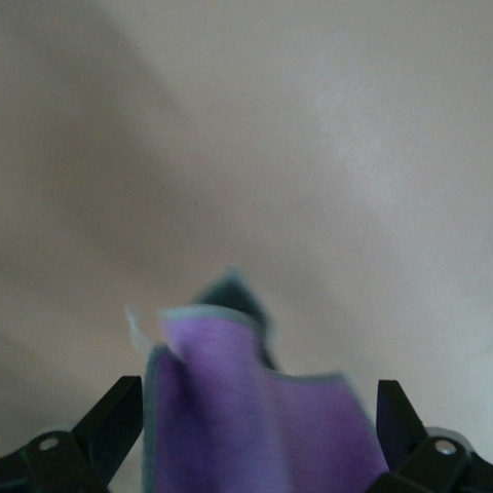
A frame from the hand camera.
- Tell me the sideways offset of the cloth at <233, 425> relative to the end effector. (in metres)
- Left by 0.009 m
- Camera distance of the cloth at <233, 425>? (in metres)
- ~0.144 m
